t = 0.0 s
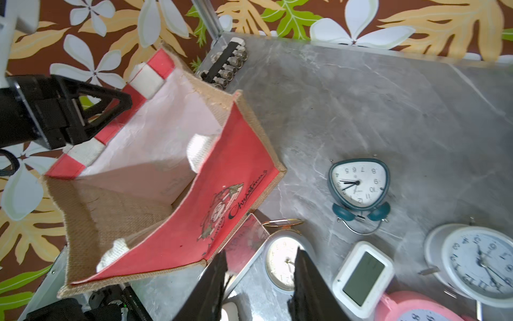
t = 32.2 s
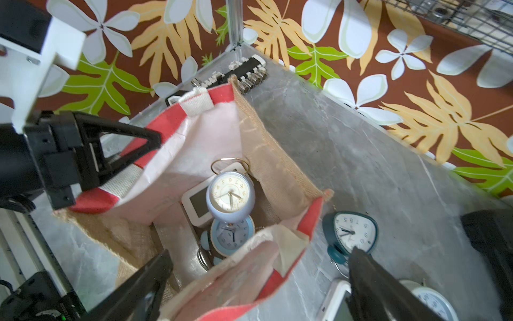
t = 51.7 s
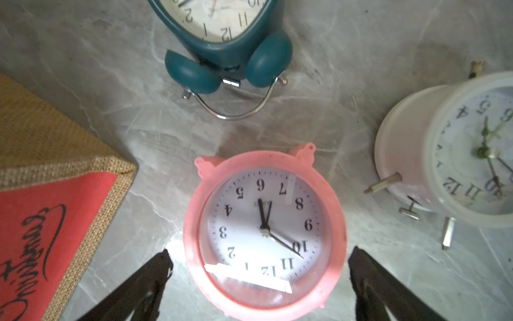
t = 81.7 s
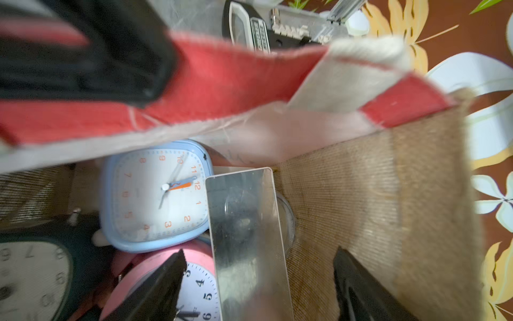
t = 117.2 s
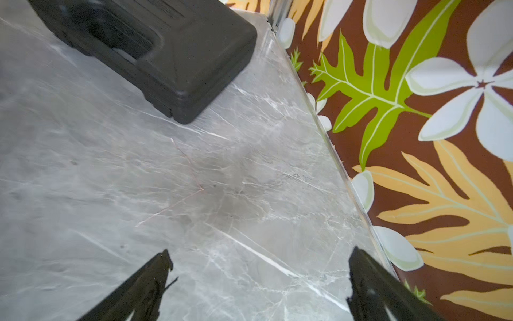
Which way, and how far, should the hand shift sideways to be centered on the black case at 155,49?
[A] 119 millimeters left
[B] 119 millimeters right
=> A
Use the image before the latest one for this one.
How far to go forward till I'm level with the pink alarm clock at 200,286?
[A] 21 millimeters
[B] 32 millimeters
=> B
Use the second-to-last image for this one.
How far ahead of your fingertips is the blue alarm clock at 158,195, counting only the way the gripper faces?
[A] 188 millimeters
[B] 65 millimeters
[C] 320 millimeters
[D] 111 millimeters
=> B
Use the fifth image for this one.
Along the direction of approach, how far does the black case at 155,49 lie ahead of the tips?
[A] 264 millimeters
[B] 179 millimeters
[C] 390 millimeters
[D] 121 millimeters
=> B
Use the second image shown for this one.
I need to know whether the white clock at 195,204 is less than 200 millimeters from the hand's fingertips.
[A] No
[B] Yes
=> A
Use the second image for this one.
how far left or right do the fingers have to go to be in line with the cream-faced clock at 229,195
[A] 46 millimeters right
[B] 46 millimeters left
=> B
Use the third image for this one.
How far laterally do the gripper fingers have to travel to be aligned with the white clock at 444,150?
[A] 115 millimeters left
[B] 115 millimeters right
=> B
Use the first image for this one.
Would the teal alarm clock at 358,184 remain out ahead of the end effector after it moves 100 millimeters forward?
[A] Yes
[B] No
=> A
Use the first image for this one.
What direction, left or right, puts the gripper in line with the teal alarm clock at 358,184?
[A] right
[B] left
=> A
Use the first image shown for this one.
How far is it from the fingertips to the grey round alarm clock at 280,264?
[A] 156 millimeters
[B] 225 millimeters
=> B
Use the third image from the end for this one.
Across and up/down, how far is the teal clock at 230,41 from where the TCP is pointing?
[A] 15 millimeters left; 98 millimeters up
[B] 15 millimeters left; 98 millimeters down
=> A
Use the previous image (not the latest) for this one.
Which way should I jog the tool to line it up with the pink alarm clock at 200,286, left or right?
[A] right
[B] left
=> B
